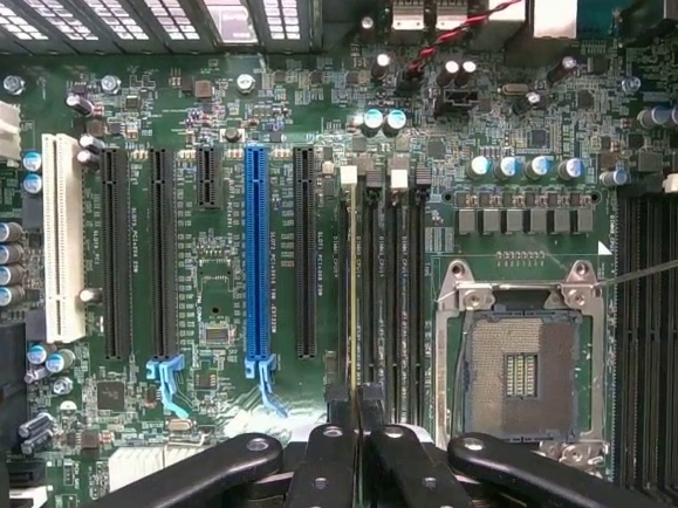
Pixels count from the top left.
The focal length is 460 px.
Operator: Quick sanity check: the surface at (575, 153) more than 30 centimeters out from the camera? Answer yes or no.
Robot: No.
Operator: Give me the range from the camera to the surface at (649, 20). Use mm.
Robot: 191 millimeters.
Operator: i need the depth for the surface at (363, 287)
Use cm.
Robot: 20.2 centimeters.
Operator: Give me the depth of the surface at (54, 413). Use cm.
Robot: 20.1 centimeters.
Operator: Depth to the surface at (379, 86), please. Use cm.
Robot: 20.3 centimeters.
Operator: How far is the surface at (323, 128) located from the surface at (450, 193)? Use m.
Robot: 0.063 meters.
